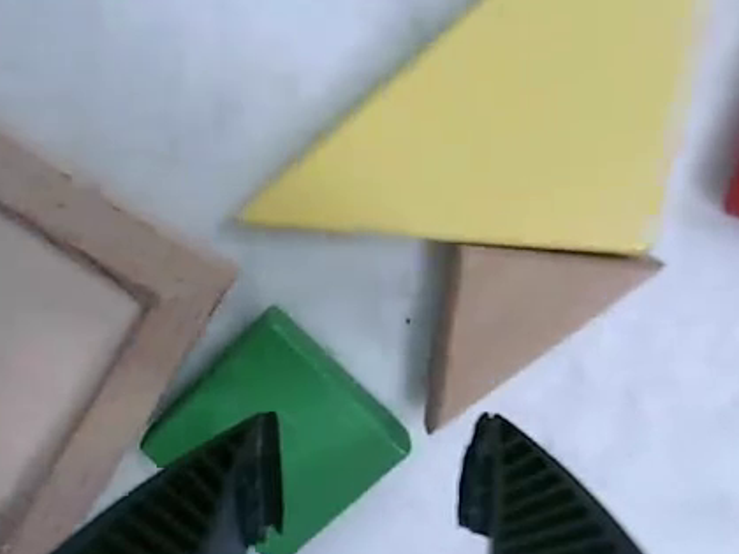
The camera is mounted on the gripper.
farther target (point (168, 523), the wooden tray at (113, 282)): The wooden tray at (113, 282)
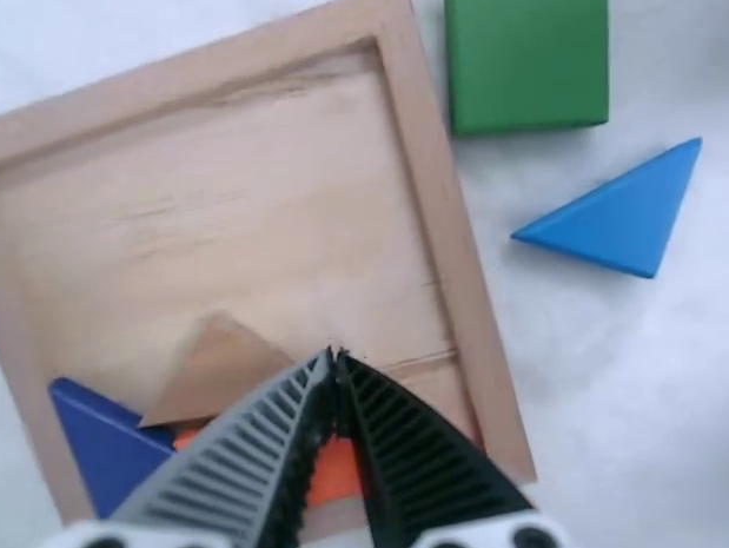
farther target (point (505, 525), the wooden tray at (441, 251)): The wooden tray at (441, 251)
